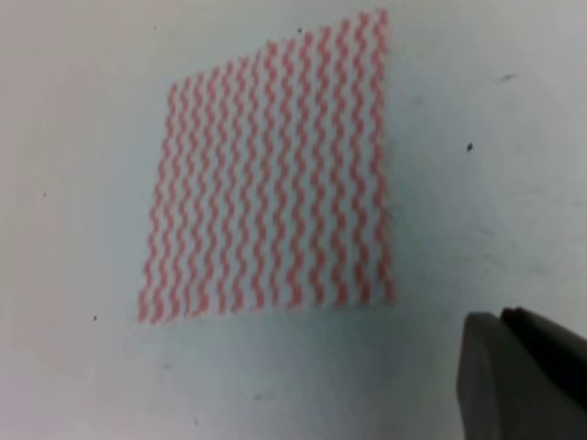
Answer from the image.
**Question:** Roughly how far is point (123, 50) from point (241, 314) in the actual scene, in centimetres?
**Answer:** 29.1

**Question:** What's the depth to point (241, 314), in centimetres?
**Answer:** 34.0

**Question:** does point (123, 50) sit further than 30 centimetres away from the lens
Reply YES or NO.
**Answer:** YES

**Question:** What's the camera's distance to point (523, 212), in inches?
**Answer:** 10.9

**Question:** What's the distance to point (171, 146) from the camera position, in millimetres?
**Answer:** 421

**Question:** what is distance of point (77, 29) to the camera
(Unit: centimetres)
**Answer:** 54.4

